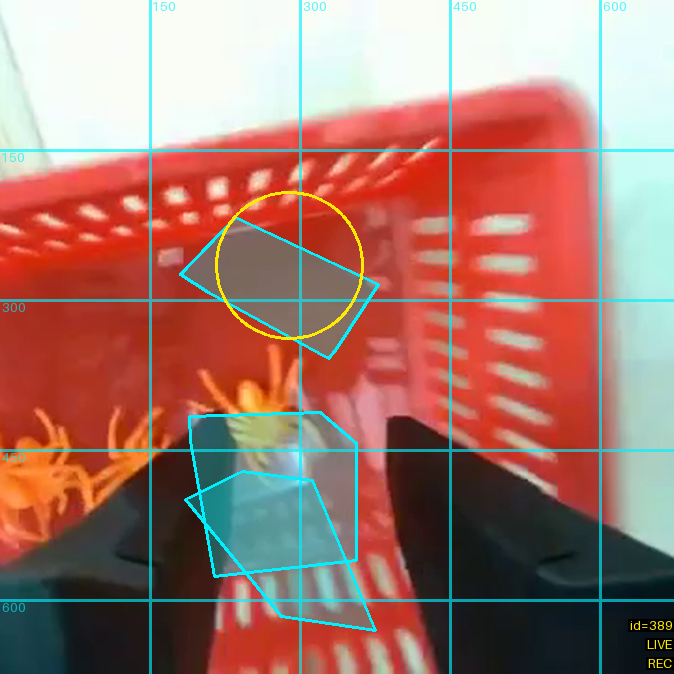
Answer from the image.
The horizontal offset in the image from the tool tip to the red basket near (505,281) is 3 cm to the right.
